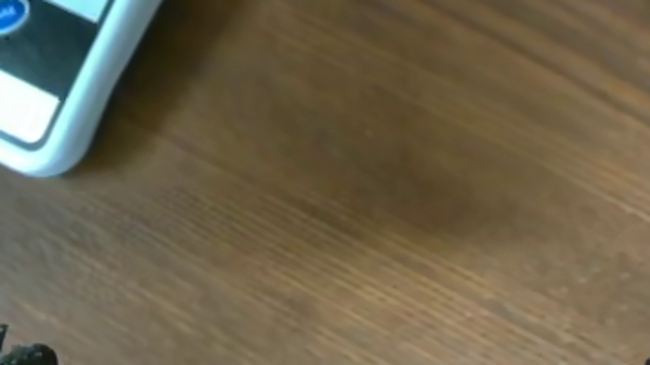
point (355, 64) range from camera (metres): 0.186
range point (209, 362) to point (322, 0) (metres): 0.116
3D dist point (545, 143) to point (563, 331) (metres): 0.056
